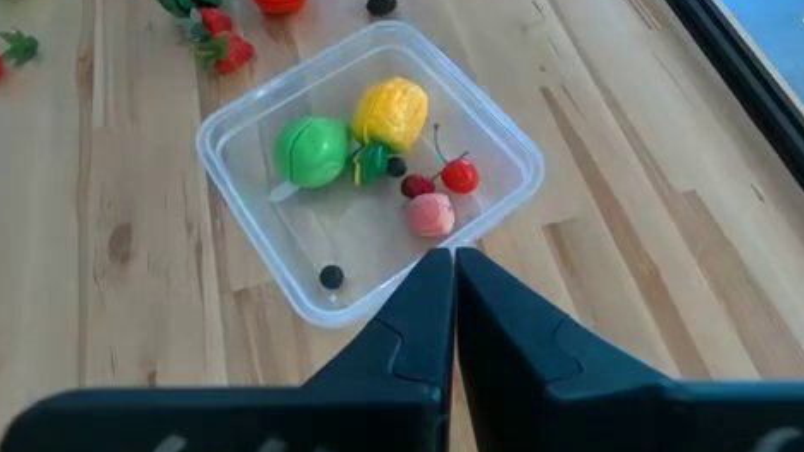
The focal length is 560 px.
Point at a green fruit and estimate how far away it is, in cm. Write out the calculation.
Pixel: (309, 148)
Edge pixels: (274, 146), (350, 158)
Span in the image = sqrt((350 - 274)^2 + (158 - 146)^2) = 77 px
Actual span ≈ 5.3 cm
Depth = focal length * actual span / span in the image = 560 * 5.3 / 77 = 38.5 cm
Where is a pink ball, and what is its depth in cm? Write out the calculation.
Pixel: (431, 214)
Edge pixels: (408, 215), (455, 215)
Span in the image = 455 - 408 = 47 px
Actual span ≈ 3.1 cm
Depth = focal length * actual span / span in the image = 560 * 3.1 / 47 = 36.9 cm
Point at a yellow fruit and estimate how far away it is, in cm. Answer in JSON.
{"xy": [390, 112], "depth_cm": 39.1}
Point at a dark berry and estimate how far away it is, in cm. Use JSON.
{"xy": [331, 278], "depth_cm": 36.6}
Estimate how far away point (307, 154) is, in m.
0.382
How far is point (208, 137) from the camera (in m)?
0.427
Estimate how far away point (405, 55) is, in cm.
46.3
